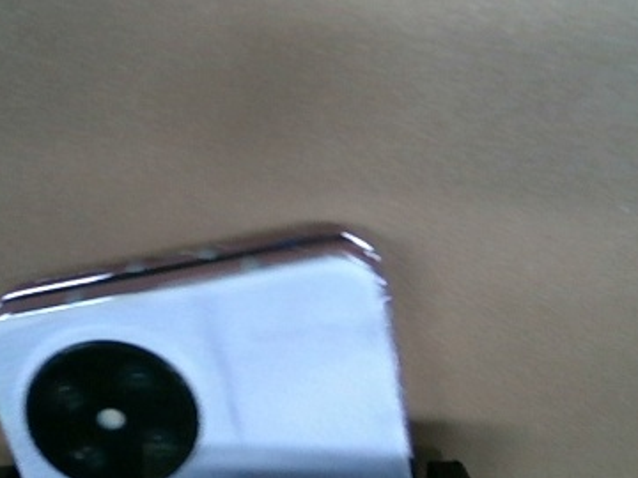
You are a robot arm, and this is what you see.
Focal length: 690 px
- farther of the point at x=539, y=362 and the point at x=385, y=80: point at x=539, y=362
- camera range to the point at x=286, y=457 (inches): 5
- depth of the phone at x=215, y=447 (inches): 5
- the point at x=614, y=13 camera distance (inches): 5
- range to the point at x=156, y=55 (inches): 5
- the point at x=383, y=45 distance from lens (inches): 5
